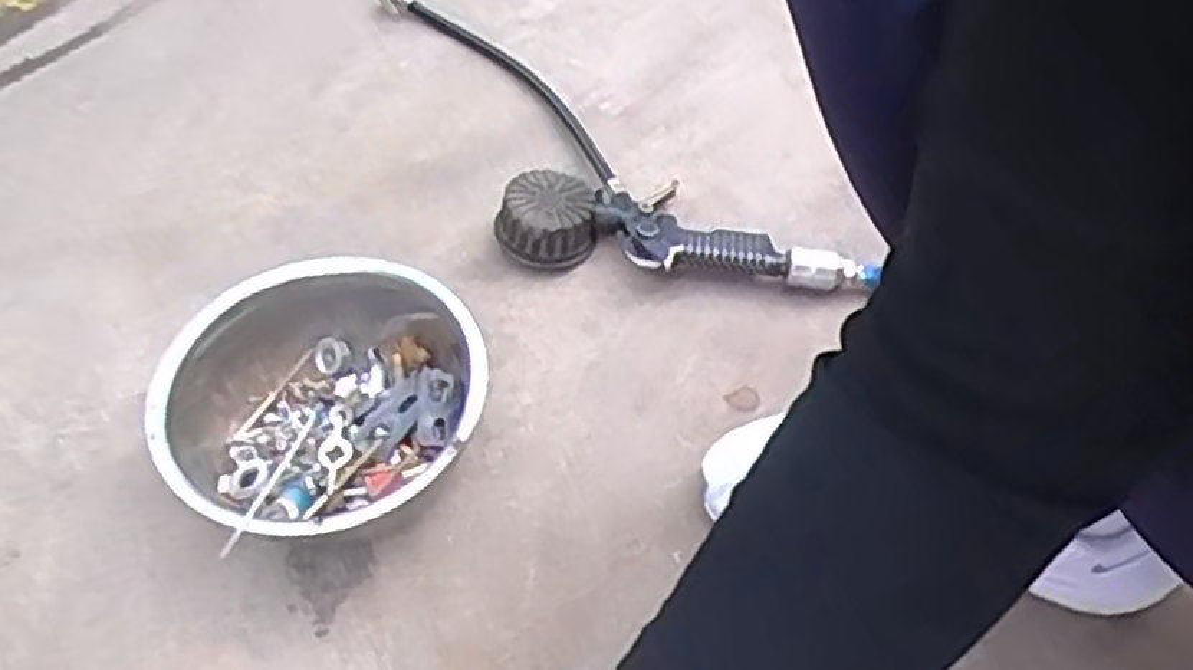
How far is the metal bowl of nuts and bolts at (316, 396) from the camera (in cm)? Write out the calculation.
Edges: (146, 391), (488, 391)
Actual size ≈ 20.1 cm
Size in pixels = 488 - 146 = 342 px
Focal length ≈ 990 px
Depth = focal length × actual size / size in pixels = 990 × 20.1 / 342 = 58.2 cm
